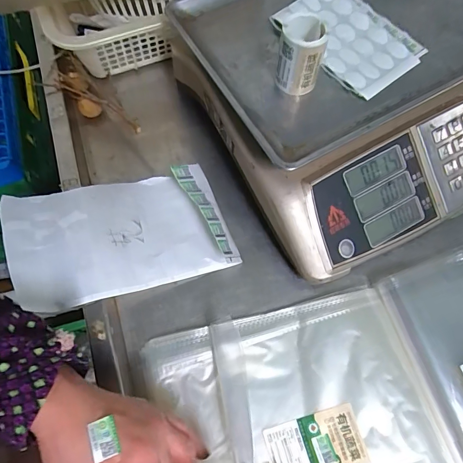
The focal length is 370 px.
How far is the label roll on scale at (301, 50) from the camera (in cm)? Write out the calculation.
Edge pixels: (307, 14), (296, 96)
Actual size: about 8.0 cm
Apparent size = sqrt((307 - 296)^2 + (96 - 14)^2) = 83 px
Distance from the camera = focal length * actual size / apparent size = 370 * 8.0 / 83 = 35.7 cm
